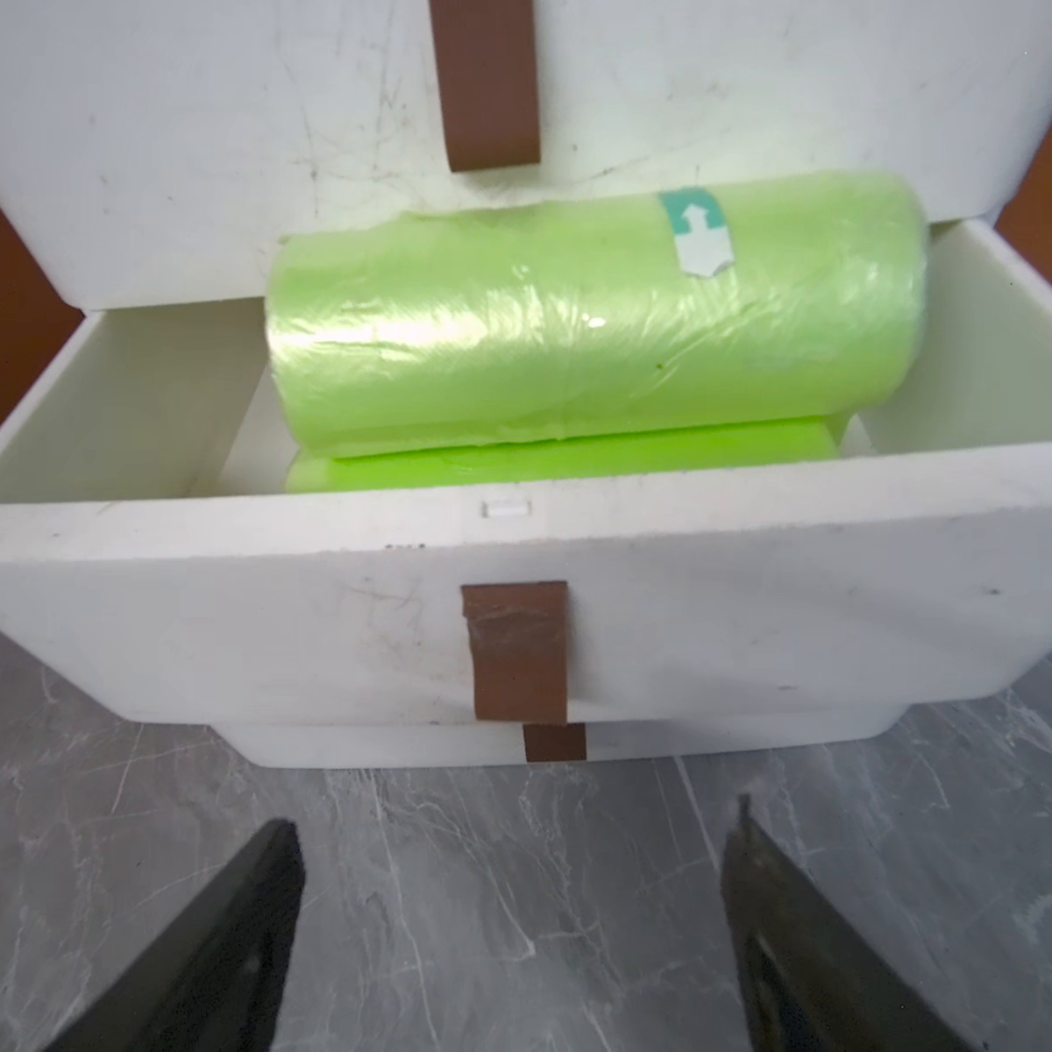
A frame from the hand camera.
**To reach the top roll, does the bottom drawer at (883, 579) need to go left or right, judging by the image?**
Left.

**Moving the bottom drawer at (883, 579) toward the top roll: up or down, as seen in the picture?**
Up.

